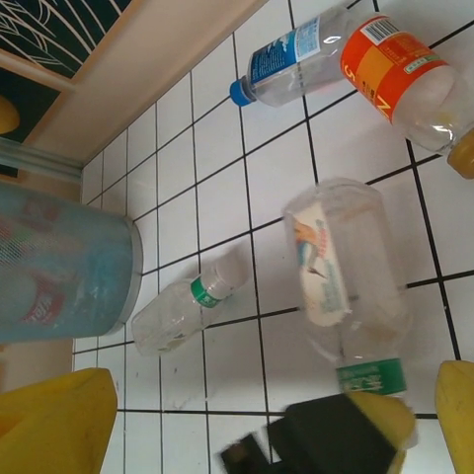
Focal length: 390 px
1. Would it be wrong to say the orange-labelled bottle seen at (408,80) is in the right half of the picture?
no
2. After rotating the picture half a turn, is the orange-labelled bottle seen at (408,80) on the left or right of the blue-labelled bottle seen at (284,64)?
left
